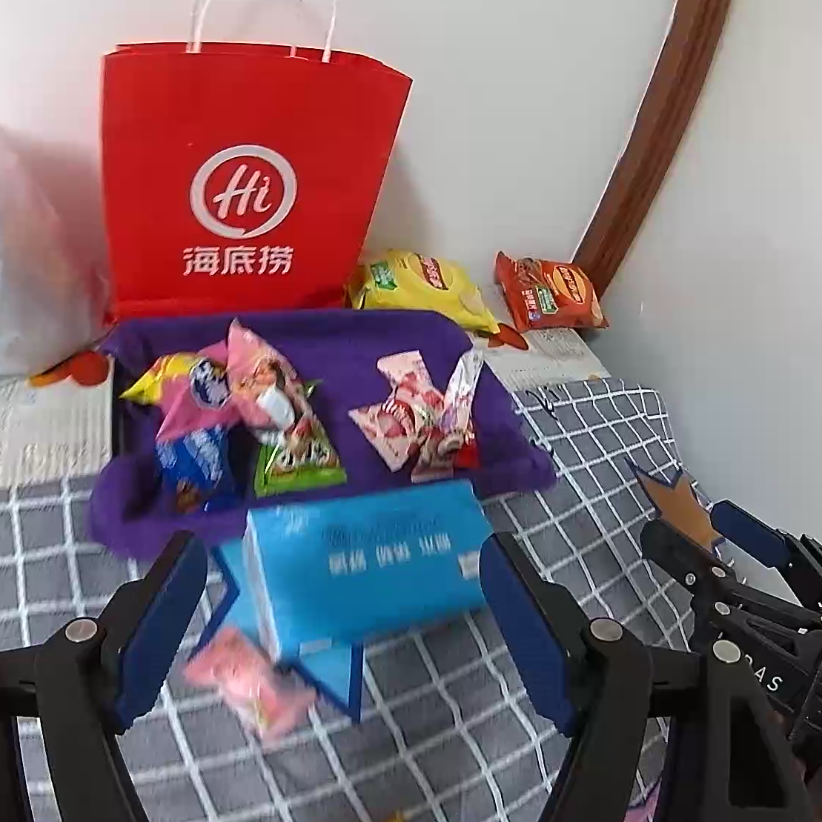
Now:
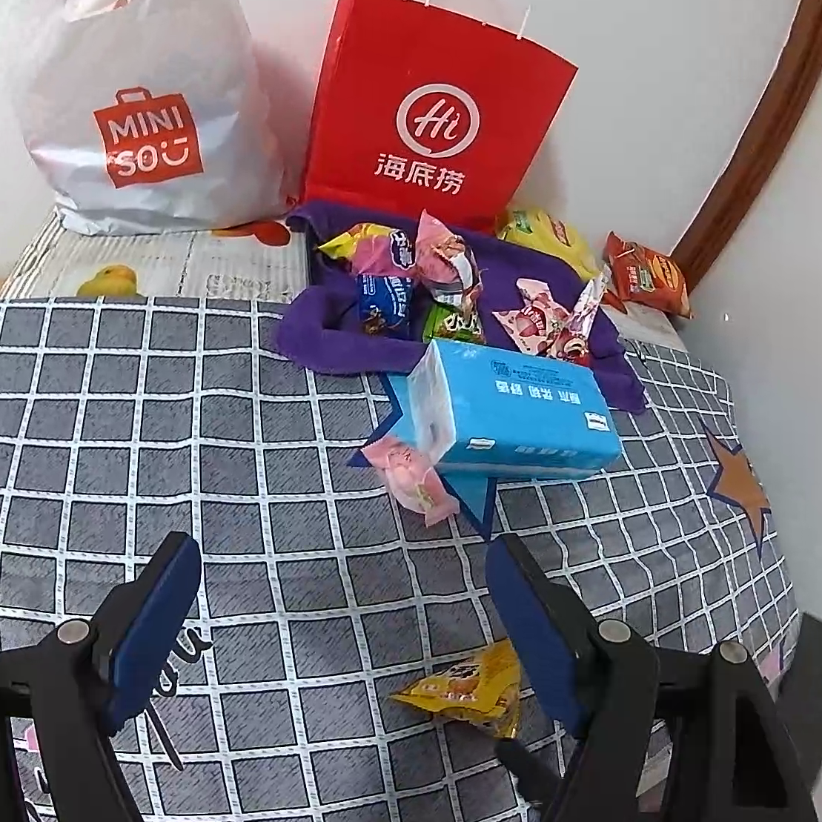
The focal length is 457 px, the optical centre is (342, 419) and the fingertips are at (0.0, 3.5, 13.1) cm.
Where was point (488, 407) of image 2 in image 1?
[319, 601]
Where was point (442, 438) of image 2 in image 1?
[272, 642]
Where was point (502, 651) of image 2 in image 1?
out of view
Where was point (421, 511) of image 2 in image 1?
[258, 726]
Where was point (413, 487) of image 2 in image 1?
[249, 698]
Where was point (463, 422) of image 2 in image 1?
[288, 633]
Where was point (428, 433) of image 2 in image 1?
[263, 625]
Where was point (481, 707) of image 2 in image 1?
out of view
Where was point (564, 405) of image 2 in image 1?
[427, 559]
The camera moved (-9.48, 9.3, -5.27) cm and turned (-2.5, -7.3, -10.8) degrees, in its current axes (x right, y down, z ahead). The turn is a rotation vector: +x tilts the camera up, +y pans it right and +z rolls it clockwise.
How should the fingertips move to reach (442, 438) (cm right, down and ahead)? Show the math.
Match in image 1: (272, 642)
Lens distortion: too large to triangulate
Estimated depth ≈ 29.2 cm
Right of the camera = (x - centre x) * depth / focal length = (442 - 342) * 29.2 / 457 = 6.4 cm
Down from the camera = (y - centre y) * depth / focal length = (438 - 419) * 29.2 / 457 = 1.2 cm
Offset = (right, down, depth) - fingertips = (6.4, 1.2, 29.2) - (0.0, 3.5, 13.1) = (6.4, -2.3, 16.1) cm
Between the fingers? no
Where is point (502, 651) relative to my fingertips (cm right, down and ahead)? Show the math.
Match in image 1: out of view, so can't triangulate
Estimated depth ≈ 22.3 cm
Right of the camera ≈ 9.0 cm
Down from the camera ≈ 13.1 cm
Offset = (right, down, depth) - fingertips = (9.0, 13.1, 22.3) - (0.0, 3.5, 13.1) = (9.0, 9.6, 9.2) cm
Between the fingers? no
